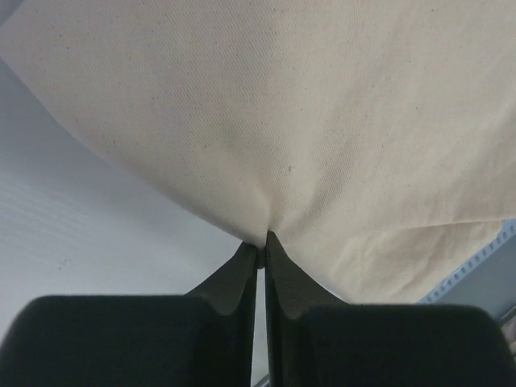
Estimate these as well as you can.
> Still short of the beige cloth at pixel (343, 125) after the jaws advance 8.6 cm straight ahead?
No
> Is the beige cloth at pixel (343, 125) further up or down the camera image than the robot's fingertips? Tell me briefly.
The beige cloth at pixel (343, 125) is further up in the camera image.
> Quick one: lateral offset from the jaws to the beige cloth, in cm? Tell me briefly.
Just about 3.8 cm to the right.
